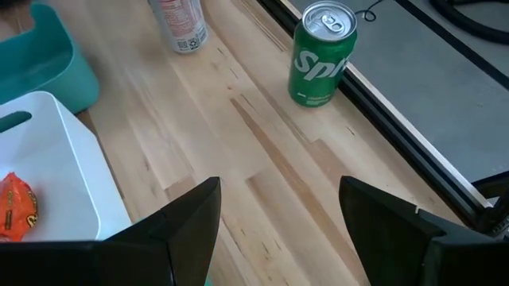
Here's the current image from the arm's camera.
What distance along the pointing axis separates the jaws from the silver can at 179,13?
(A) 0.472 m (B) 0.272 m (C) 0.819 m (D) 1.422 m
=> (B) 0.272 m
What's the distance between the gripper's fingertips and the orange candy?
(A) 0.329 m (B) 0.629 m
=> (A) 0.329 m
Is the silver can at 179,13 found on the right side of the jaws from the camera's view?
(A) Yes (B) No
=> (B) No
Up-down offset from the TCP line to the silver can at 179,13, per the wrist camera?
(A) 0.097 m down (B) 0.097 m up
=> (B) 0.097 m up
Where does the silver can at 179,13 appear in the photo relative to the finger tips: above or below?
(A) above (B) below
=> (A) above
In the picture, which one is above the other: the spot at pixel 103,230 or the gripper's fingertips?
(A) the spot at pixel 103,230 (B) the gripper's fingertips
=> (B) the gripper's fingertips
